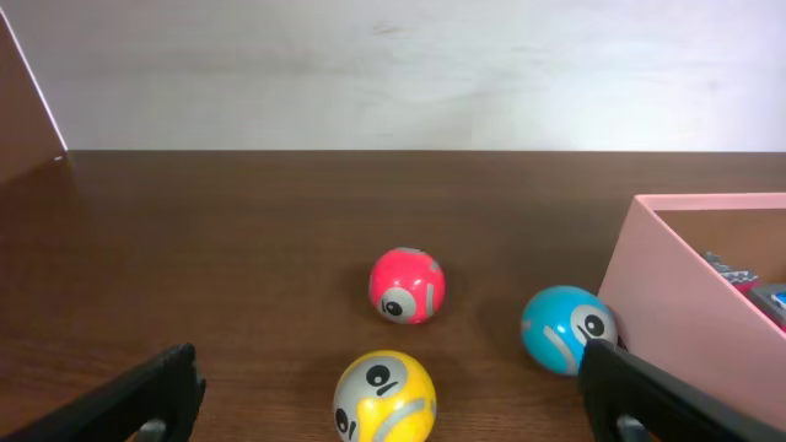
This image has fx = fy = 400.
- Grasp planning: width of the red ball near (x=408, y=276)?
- Probably around 55 mm.
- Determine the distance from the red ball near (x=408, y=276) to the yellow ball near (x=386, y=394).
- That's roughly 101 mm.
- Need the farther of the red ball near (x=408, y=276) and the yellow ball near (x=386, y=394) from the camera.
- It would be the red ball.
